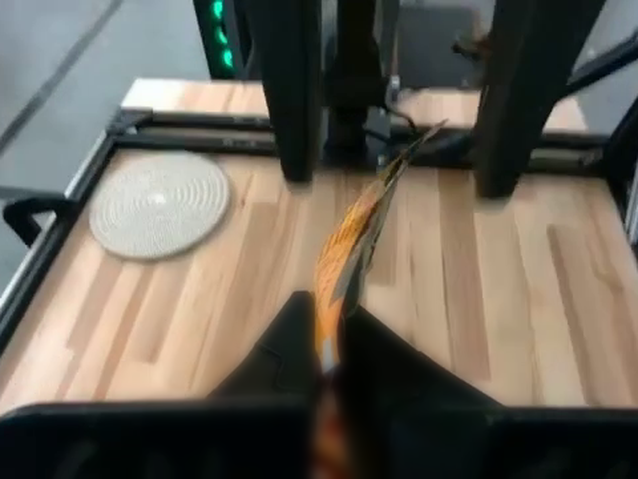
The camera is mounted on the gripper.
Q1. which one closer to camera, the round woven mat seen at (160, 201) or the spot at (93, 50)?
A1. The round woven mat seen at (160, 201) is in front.

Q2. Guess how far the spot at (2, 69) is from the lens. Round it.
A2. Approximately 2.43 m.

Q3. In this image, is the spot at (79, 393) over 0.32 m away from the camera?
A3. yes

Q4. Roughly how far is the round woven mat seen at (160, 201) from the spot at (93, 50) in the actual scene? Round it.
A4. I get 2.50 m.

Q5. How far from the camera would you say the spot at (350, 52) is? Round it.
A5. 0.49 m, roughly.

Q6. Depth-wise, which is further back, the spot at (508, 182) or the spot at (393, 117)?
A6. the spot at (393, 117)

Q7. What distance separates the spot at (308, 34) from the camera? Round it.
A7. Depth: 0.08 m.

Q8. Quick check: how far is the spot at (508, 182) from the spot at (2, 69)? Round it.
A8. Approximately 3.18 m.

